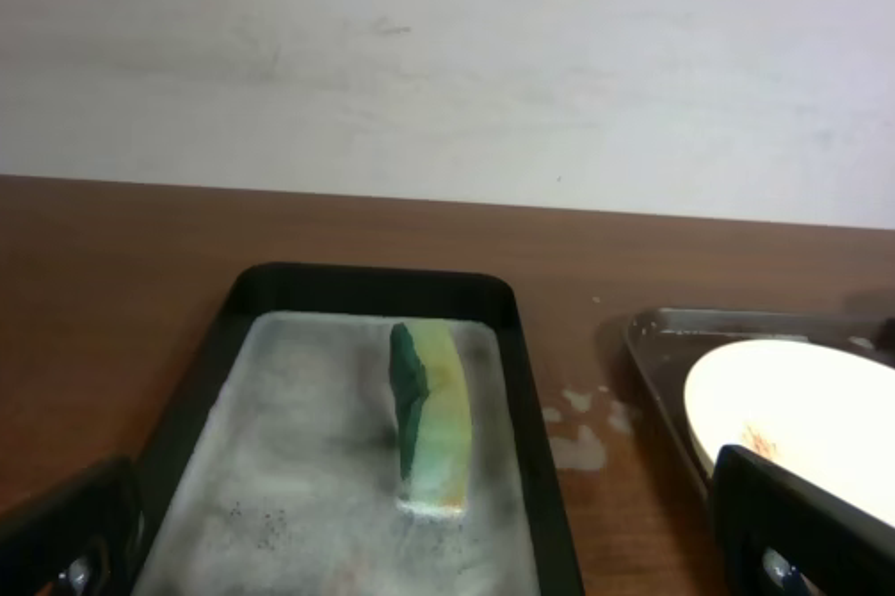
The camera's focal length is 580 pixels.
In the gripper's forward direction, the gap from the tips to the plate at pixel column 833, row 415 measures 21.3 centimetres.
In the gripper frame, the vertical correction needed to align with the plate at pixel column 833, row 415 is 16.3 centimetres down.
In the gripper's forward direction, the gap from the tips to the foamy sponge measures 17.5 centimetres.
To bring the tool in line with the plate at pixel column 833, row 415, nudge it right.
